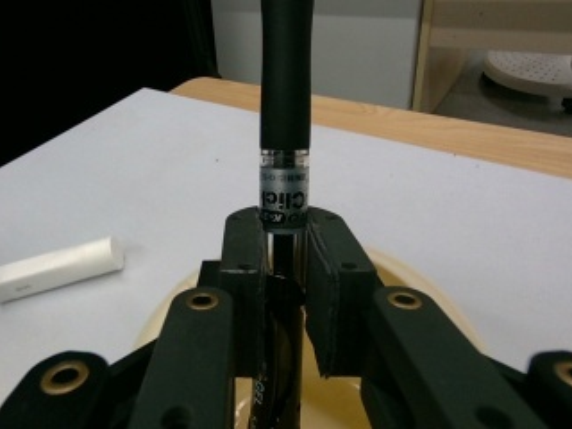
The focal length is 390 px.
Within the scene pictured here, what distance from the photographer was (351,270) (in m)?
0.077

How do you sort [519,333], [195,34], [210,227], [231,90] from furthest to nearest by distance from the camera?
[195,34]
[231,90]
[210,227]
[519,333]

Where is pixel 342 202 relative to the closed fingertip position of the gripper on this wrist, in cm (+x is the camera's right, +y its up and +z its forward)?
(4.4, 1.7, 18.5)

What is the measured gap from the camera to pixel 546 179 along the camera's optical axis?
295mm

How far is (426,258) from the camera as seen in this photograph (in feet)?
0.822

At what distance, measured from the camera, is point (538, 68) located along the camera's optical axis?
1538mm

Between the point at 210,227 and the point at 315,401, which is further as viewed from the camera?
the point at 210,227

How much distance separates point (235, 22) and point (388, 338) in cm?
174.1

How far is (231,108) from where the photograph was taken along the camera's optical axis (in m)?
0.443

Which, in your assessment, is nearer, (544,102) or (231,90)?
(231,90)

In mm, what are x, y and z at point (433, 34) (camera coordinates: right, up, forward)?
(459, 565, 1265)

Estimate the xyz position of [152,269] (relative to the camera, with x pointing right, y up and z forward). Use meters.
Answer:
(-0.093, -0.038, 0.262)

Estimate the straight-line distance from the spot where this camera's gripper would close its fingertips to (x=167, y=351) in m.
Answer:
0.059

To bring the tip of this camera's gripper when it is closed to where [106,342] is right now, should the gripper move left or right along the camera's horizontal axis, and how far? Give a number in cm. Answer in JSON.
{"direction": "left", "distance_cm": 10.4}

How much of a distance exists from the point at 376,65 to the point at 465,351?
1463mm

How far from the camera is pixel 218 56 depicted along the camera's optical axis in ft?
5.669

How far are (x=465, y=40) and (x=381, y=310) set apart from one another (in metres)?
1.386

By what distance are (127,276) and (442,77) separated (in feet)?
5.164

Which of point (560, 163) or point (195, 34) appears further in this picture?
point (195, 34)

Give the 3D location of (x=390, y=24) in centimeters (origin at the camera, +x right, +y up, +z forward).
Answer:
(33.4, 61.6, 129.0)

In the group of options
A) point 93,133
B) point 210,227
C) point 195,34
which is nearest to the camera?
point 210,227

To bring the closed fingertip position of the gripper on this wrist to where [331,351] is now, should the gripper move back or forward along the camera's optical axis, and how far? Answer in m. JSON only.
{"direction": "back", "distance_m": 0.033}

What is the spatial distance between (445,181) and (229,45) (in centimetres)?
157.9

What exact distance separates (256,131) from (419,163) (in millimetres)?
161

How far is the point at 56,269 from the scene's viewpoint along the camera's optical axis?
0.797 ft

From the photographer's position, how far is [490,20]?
46.20 inches

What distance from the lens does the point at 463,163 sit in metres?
0.318
